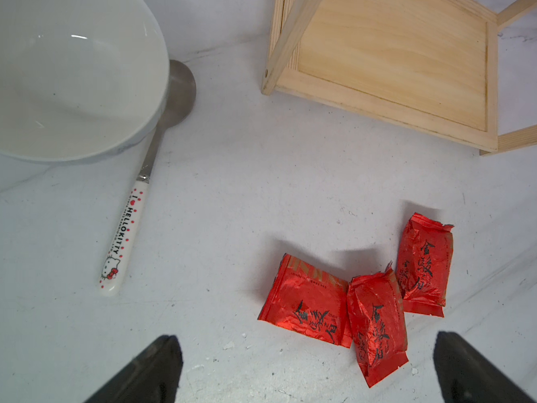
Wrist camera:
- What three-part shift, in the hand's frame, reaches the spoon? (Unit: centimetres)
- left 9.6 centimetres; up 4.9 centimetres; forward 16.6 centimetres
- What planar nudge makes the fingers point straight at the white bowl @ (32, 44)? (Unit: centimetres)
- left 18.1 centimetres; up 8.8 centimetres
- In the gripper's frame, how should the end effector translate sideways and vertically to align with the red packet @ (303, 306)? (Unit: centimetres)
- right 0.5 centimetres; down 10.1 centimetres
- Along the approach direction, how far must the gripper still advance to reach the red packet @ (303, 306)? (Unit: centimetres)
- 10.5 centimetres
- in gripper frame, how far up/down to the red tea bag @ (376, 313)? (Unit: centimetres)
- down 11.6 centimetres
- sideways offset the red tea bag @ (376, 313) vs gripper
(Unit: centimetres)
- right 7.1 centimetres
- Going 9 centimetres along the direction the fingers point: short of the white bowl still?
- yes
